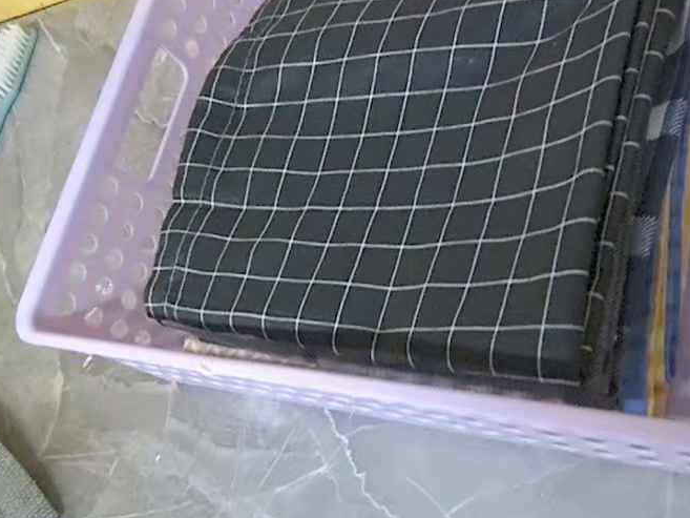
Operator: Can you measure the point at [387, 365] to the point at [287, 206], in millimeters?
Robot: Estimated: 87 mm.
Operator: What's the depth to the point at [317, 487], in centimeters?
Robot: Somewhere near 30.8 cm.
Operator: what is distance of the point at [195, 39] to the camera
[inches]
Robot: Around 16.5 in.
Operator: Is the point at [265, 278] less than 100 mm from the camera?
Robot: no
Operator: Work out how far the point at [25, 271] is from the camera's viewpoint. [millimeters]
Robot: The point at [25, 271] sits about 511 mm away.
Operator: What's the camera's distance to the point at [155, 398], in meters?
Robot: Maybe 0.388 m.
